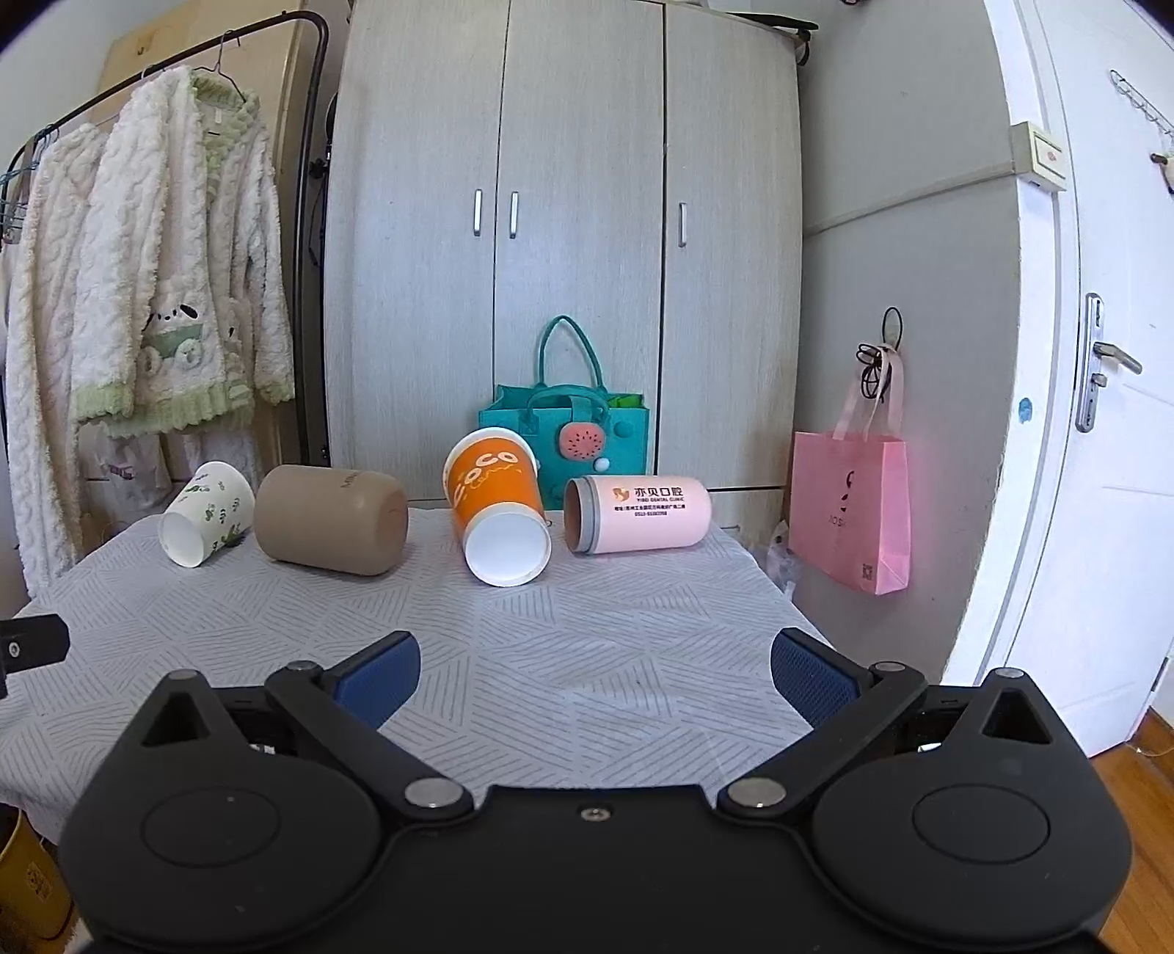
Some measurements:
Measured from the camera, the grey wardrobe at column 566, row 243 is 102 cm away.
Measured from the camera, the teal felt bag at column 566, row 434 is 92 cm away.
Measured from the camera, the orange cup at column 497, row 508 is 36 cm away.
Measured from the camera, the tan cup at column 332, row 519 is 35 cm away.
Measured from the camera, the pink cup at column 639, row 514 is 42 cm away.
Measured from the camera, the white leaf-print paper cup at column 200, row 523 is 36 cm away.
